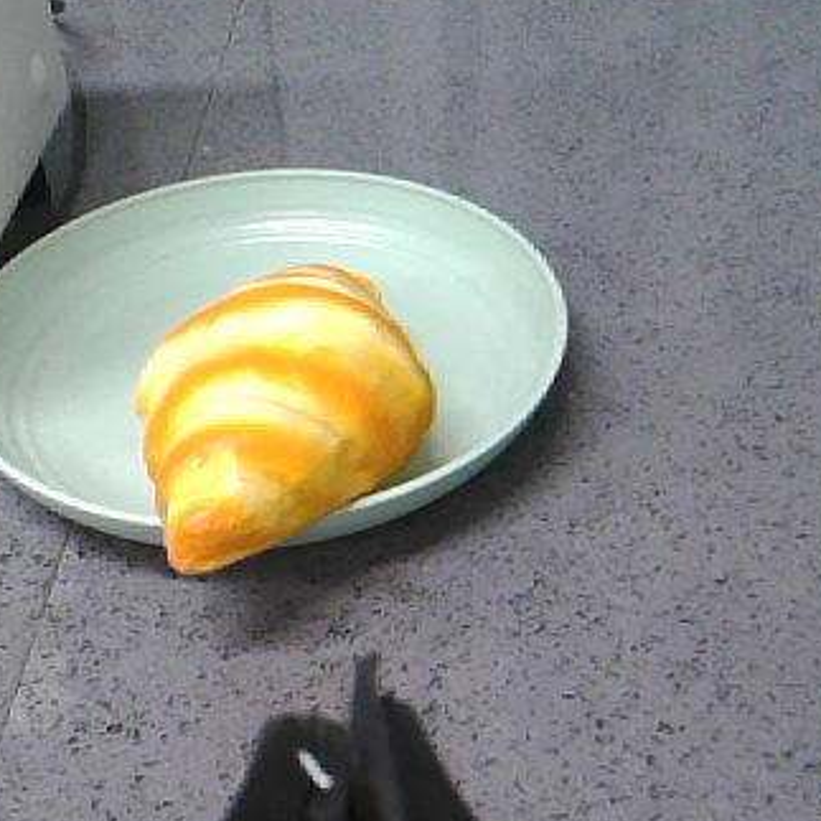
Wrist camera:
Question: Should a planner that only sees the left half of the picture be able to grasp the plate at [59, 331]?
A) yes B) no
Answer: A)

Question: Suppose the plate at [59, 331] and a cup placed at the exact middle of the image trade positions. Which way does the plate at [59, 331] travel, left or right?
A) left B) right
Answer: B)

